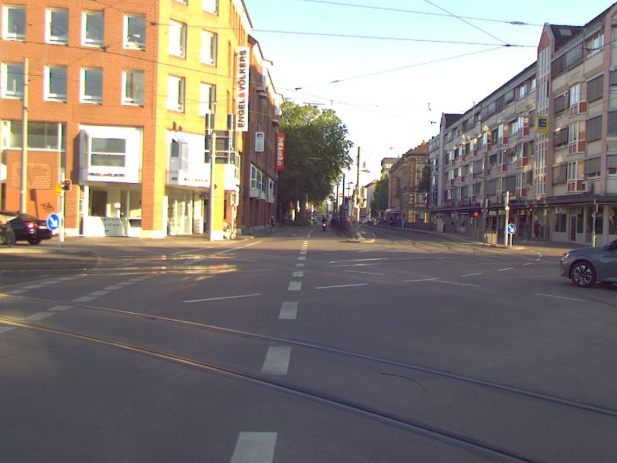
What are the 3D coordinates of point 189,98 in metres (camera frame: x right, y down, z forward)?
(-7.38, -8.05, 38.44)

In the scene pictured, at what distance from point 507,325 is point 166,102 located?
32.3 meters

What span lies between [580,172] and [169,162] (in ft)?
103

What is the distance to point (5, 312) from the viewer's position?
28.5 ft

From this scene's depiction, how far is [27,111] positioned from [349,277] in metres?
29.3

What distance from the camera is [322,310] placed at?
9207 mm

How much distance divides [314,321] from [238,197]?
42526 millimetres

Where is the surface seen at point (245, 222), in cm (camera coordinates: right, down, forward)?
(-568, -77, 5529)

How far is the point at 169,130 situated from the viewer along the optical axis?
3779 cm

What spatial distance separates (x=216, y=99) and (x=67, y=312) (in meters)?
32.6

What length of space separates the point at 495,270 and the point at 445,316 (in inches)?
389

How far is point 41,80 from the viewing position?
36391 mm

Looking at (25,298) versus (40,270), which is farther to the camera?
(40,270)

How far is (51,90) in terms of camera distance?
43225 millimetres

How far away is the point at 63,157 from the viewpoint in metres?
36.9

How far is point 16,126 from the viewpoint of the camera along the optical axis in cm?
3834

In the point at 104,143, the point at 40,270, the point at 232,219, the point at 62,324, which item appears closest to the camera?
the point at 62,324

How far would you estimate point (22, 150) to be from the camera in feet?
115

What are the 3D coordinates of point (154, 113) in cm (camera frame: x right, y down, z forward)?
(-915, -678, 3681)

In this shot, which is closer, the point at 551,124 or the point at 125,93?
the point at 125,93

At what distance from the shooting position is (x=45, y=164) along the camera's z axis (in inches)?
1439

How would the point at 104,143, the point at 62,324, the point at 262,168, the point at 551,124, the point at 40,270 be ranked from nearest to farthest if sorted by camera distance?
the point at 62,324, the point at 40,270, the point at 104,143, the point at 551,124, the point at 262,168

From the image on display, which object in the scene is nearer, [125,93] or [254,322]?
[254,322]
